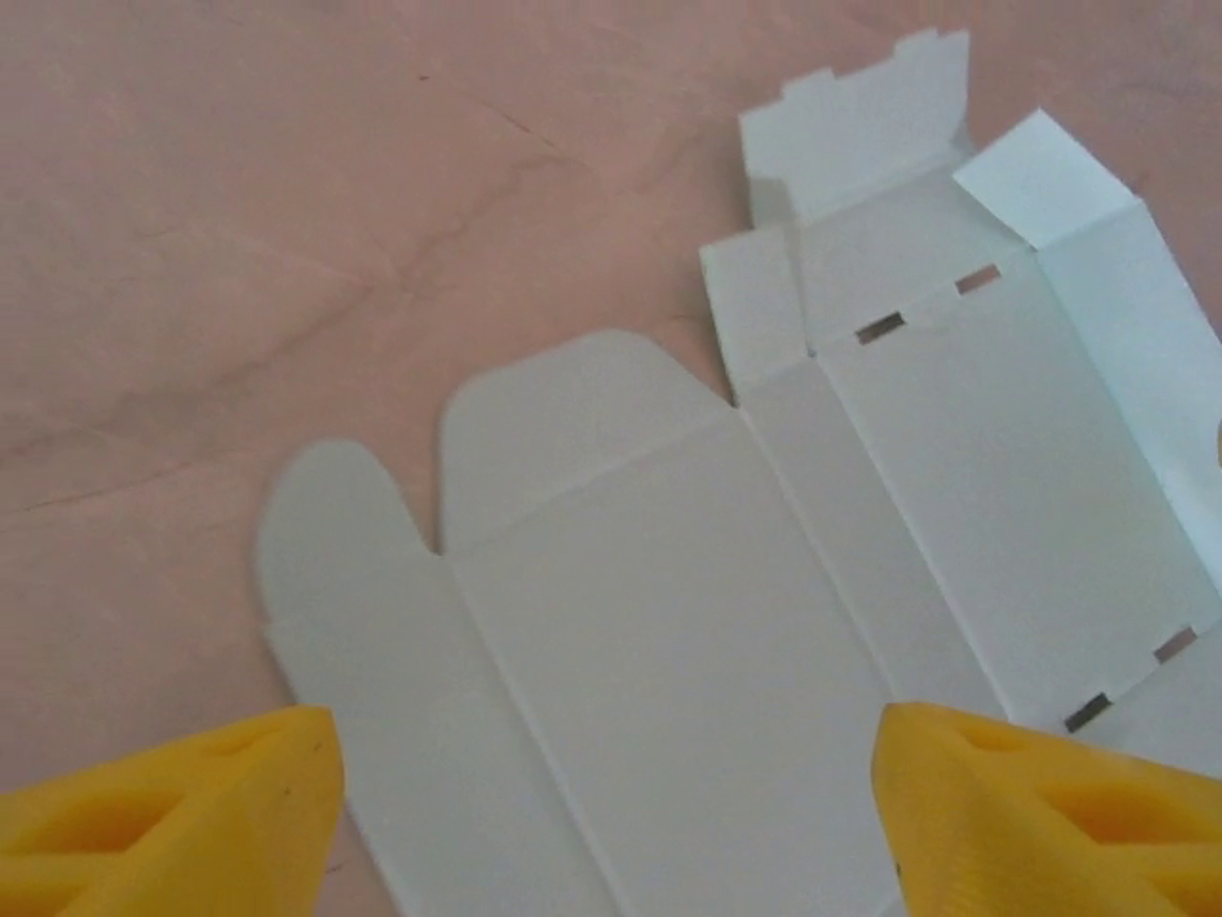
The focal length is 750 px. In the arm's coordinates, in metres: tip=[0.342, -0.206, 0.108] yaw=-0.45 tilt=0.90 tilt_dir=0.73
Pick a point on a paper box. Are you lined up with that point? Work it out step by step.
Paper box: pixel (762, 633)
Spot straight below the gripper: (434, 741)
Error right in the image ≈ 0.091 m
Error up in the image ≈ 0.028 m
Image right, in the arm's axes = (cos(yaw), sin(yaw)) = (cos(-0.45), sin(-0.45)) = (0.900, -0.435)
Image up, in the arm's axes = (-sin(yaw), cos(yaw)) = (0.435, 0.900)
Move = error right × image right + error up × image up = 0.091 × (0.900, -0.435) + 0.028 × (0.435, 0.900) = (0.094, -0.014) m
Target = tip + move = (0.342, -0.206) + (0.094, -0.014) = (0.436, -0.220) m
Length of the move = √(0.094² + (-0.014)²) = 0.095 m
Lined up (within 0.02 m)? 0.095 ≥ 0.02, so no
